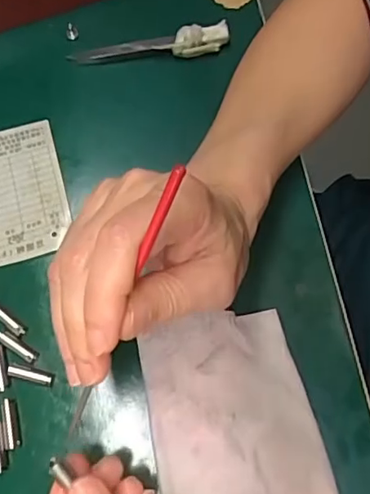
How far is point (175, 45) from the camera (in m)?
0.355
